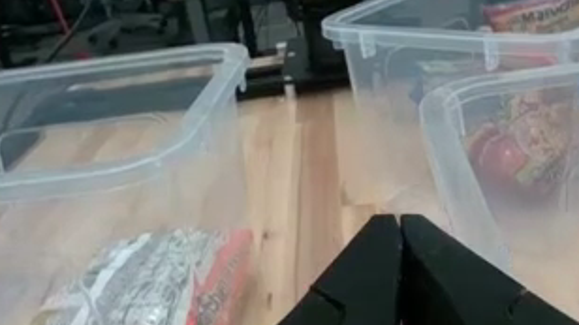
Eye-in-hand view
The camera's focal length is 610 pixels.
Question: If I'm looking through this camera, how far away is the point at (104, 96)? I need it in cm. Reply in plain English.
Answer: 43.8 centimeters.

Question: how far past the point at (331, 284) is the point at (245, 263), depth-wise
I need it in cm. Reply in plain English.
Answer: Looks like 35.7 centimeters.

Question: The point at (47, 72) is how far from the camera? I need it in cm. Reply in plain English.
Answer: Depth: 43.5 centimeters.

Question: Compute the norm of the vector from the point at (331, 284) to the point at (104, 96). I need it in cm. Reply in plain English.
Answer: About 39.1 centimeters, straight-line.

